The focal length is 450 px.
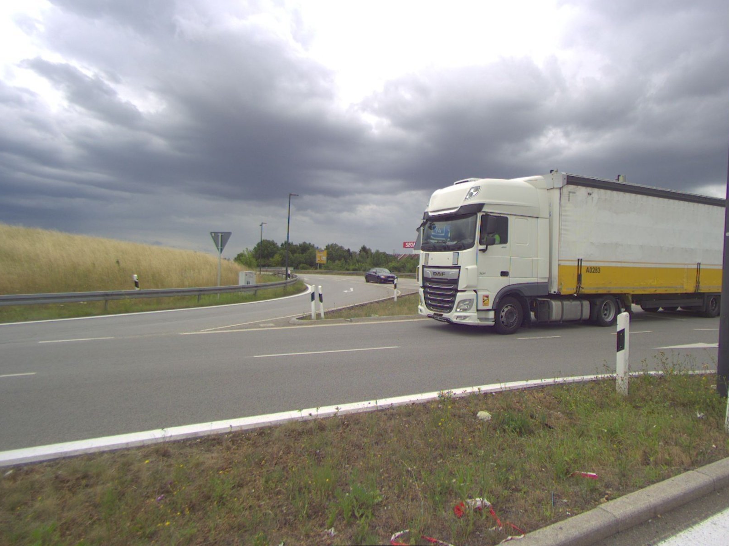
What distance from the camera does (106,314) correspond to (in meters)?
15.0

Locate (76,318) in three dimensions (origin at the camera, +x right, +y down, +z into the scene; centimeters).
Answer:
(-851, 129, 1376)

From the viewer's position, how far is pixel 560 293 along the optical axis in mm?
12994

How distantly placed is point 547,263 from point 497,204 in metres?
2.18

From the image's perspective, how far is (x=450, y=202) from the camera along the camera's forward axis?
1208cm

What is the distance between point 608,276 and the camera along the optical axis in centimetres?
1266

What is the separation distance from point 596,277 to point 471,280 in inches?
160

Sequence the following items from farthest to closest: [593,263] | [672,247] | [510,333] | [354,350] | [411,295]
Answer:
1. [411,295]
2. [672,247]
3. [593,263]
4. [510,333]
5. [354,350]

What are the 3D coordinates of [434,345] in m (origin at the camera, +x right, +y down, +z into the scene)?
(1.41, 1.39, 8.85)

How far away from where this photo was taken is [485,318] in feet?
35.8

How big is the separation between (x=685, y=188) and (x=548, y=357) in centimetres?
1051

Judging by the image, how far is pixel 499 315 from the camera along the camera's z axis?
11.0 meters

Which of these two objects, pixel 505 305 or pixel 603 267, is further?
pixel 603 267

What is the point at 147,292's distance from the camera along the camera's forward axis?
17.8 meters

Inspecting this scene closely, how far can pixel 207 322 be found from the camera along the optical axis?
12577 mm

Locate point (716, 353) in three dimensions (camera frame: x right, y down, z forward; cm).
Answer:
(408, 90, 499)

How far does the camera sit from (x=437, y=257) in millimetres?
12580

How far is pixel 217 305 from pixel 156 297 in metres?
2.90

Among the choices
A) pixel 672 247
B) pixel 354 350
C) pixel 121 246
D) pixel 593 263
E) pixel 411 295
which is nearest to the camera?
pixel 354 350

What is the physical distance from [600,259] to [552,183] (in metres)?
2.71

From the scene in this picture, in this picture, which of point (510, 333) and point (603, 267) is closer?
point (510, 333)

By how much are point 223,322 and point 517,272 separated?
26.3 ft
